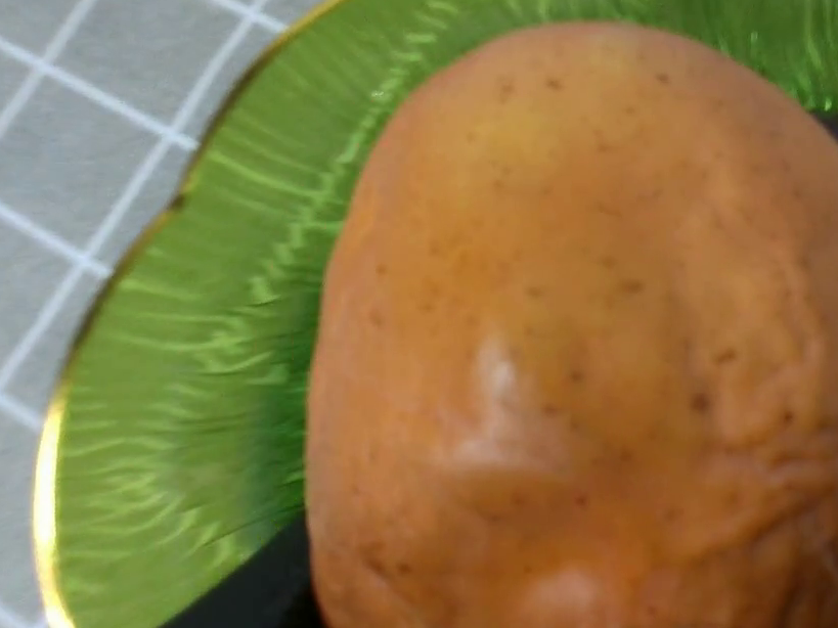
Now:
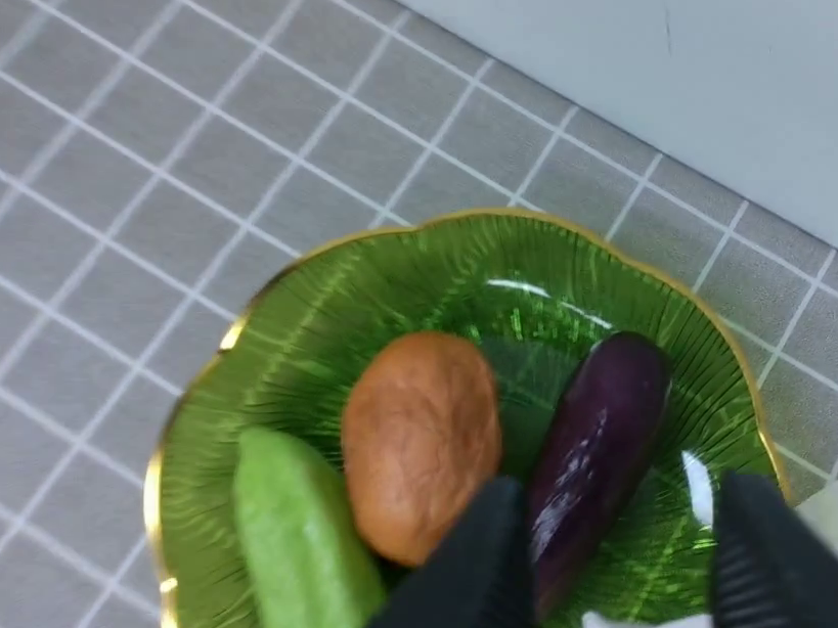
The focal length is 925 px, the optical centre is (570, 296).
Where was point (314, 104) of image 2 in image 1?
out of view
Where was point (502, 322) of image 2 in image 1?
hidden
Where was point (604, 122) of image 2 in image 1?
out of view
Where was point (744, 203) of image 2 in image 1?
out of view
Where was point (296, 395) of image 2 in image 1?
hidden
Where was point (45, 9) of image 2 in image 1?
out of view
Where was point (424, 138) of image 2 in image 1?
out of view
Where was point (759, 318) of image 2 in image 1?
out of view
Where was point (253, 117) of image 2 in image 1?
out of view
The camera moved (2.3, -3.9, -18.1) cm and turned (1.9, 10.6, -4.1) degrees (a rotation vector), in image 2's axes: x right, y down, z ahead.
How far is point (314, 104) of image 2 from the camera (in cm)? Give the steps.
Same point in image 1: out of view, so can't triangulate
Depth ~ 42.2 cm
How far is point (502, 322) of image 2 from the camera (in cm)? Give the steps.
Same point in image 1: hidden, so can't triangulate
Depth ~ 39.8 cm
